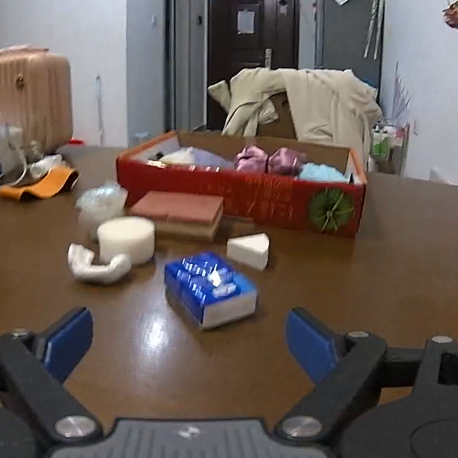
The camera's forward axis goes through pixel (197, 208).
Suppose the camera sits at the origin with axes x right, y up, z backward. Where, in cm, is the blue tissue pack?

(1.5, -5.2, -31.1)

